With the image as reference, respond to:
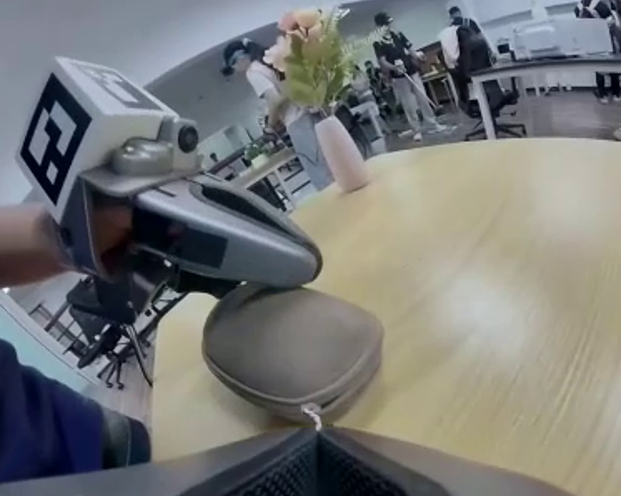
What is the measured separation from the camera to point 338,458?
0.074 m

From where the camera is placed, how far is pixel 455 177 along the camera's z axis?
1.007 feet

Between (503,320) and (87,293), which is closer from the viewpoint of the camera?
(503,320)

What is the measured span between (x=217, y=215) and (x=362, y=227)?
211mm

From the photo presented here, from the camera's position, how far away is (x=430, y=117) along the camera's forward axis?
3.328m

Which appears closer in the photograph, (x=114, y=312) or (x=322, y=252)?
(x=114, y=312)

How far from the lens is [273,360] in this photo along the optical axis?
11.9 centimetres

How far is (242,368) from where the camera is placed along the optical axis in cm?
12.1

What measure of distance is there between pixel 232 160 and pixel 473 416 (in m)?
3.022

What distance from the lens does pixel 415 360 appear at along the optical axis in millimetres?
128

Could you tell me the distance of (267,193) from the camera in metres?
3.135

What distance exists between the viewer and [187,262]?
13.1 centimetres

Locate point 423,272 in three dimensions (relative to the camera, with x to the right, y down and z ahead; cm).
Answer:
(8.9, 1.7, 18.8)

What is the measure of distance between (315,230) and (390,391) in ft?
0.936

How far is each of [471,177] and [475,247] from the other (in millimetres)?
154

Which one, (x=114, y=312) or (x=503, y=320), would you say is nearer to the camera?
(x=503, y=320)

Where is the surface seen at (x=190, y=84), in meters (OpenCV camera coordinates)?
(-1.891, -2.701, 3.681)
